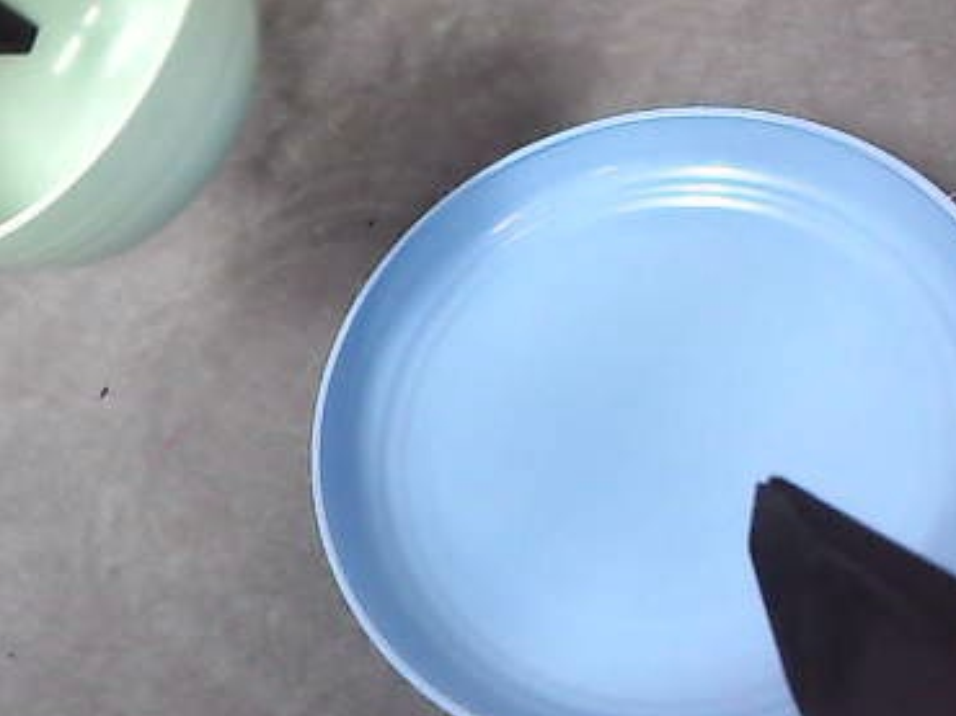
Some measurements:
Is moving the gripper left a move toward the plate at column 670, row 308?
No.
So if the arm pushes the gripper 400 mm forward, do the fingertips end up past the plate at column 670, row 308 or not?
Yes.
